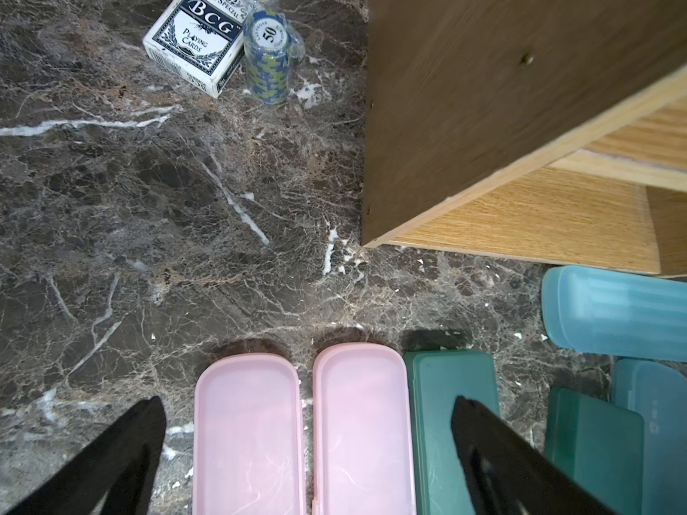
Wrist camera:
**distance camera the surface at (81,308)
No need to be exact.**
19 centimetres

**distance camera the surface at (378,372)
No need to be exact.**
23 centimetres

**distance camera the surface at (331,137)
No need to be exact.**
27 centimetres

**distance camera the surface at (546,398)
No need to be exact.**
29 centimetres

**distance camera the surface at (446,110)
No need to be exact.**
16 centimetres

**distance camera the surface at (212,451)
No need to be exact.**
19 centimetres

